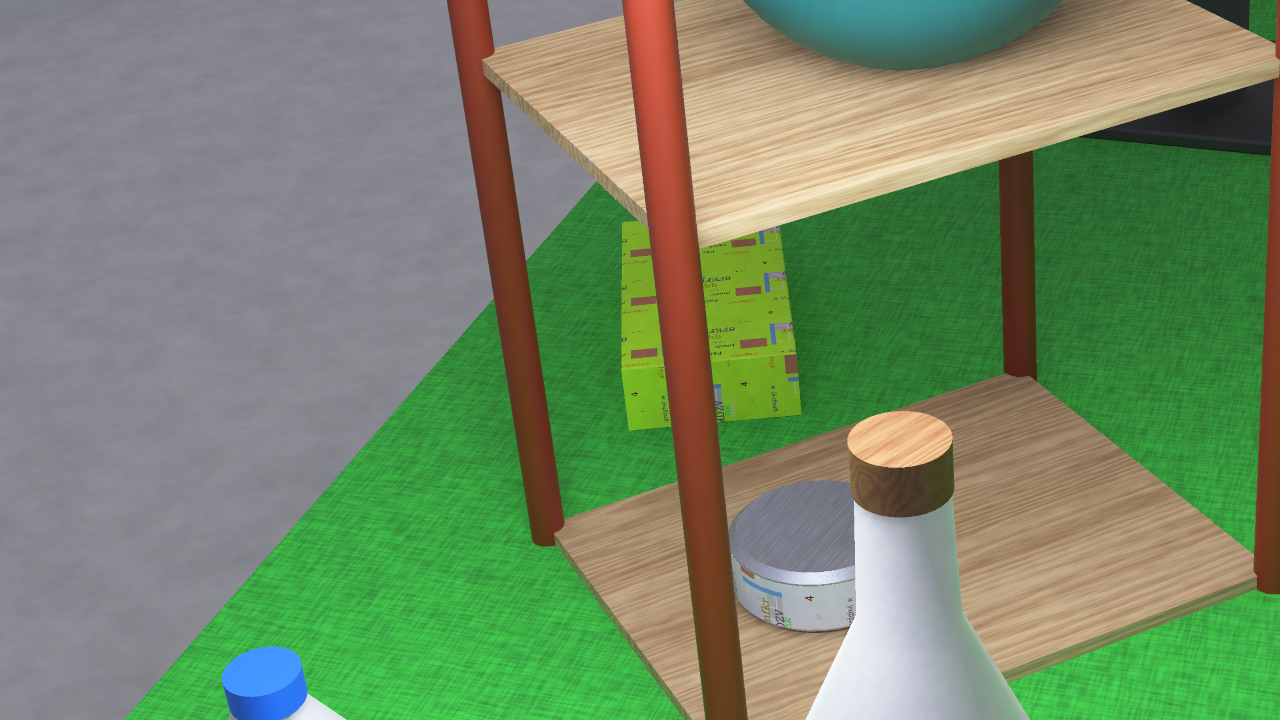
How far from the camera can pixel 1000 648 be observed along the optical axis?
100.7 cm

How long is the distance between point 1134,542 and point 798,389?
219mm

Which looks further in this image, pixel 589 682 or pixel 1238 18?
pixel 1238 18

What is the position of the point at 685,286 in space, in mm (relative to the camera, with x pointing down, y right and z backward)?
(-28, 17, -822)

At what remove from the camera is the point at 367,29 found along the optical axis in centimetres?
364.2

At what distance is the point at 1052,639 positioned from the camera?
1.009 metres

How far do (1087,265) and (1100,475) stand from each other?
0.790 ft

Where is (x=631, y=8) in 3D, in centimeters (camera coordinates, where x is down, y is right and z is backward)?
(-12.3, -0.3, -76.8)

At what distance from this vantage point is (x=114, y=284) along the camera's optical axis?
2921 mm

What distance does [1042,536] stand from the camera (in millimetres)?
1079

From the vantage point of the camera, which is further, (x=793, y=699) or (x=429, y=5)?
(x=429, y=5)

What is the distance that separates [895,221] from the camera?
1404 mm

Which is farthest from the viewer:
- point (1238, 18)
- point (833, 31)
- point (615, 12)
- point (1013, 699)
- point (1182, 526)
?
point (615, 12)

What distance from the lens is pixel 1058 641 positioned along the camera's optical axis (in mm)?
1007

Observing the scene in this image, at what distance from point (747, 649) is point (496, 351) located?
13.65 inches

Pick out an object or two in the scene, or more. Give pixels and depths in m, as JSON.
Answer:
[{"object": "box", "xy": [733, 325], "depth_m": 1.226}]

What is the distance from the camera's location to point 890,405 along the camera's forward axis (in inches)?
47.76

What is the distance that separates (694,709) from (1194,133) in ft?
2.118
